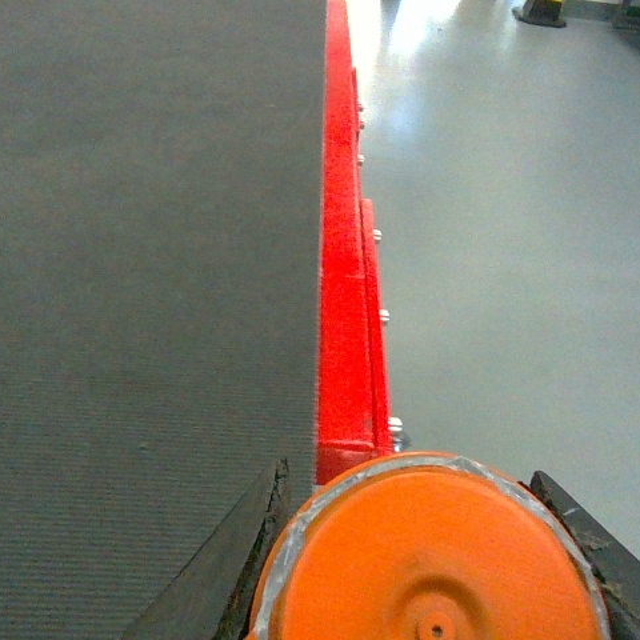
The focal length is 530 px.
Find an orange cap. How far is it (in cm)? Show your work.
Position in the image: (430, 567)
Edge pixels: (275, 546), (579, 546)
Span in the image = 579 − 275 = 304 px
True span ≈ 4.0 cm
Depth = focal length × true span / span in the image = 530 × 4.0 / 304 = 7.0 cm
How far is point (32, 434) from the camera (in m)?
0.258
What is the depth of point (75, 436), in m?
0.259
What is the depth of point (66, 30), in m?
0.617
